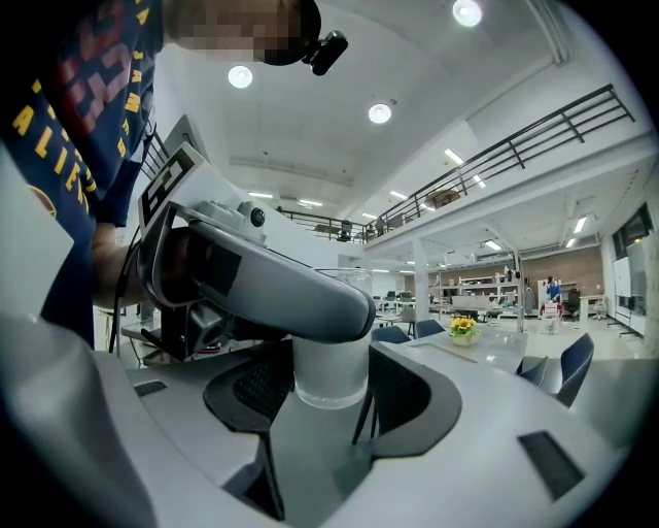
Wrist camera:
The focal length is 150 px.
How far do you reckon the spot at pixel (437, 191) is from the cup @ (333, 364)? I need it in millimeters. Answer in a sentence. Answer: The vector from the spot at pixel (437, 191) to the cup @ (333, 364) has a length of 4632 mm.
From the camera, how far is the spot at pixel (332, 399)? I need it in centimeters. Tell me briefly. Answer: The spot at pixel (332, 399) sits 8.1 cm from the camera.
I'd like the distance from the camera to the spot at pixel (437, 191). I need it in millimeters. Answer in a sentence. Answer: The z-distance from the camera to the spot at pixel (437, 191) is 3287 mm.
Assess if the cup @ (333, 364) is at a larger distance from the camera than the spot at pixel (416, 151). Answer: No
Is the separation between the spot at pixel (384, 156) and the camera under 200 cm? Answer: No
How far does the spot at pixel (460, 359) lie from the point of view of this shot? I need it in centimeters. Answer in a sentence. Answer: The spot at pixel (460, 359) lies at roughly 55.6 cm from the camera.
